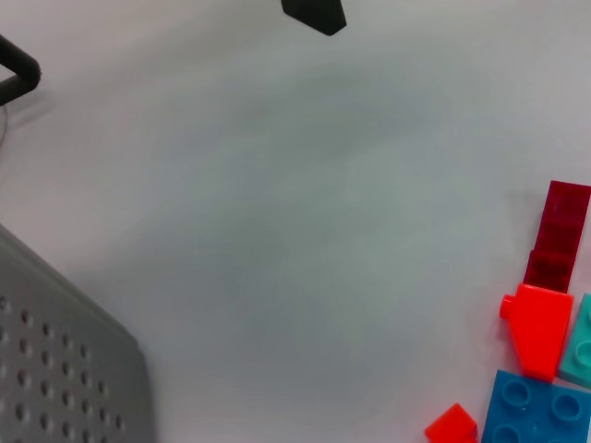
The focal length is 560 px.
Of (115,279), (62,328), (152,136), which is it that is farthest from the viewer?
(152,136)

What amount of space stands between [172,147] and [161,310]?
0.105 meters

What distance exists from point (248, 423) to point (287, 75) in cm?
19.7

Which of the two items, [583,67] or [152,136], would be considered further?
[152,136]

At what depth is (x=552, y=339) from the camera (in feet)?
0.641

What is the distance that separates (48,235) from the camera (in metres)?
0.321

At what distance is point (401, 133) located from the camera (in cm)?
28.0

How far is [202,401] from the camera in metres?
0.237

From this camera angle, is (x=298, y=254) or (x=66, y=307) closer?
(x=66, y=307)

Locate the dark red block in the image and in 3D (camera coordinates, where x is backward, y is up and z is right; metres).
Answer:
(559, 235), at (-0.219, -0.004, 0.104)

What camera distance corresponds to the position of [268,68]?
338 millimetres

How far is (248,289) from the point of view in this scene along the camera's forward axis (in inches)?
10.22

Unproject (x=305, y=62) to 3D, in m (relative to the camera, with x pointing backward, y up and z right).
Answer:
(-0.331, 0.096, 0.009)

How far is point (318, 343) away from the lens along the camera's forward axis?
23.5 centimetres

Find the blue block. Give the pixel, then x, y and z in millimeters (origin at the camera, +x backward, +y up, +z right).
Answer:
[540,411], at (-189, -62, 83)

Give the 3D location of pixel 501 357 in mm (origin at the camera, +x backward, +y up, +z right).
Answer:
(-210, -49, 78)

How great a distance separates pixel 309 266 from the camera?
0.840 ft

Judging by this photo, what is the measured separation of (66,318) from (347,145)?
0.158 m

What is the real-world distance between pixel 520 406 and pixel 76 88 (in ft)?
1.112
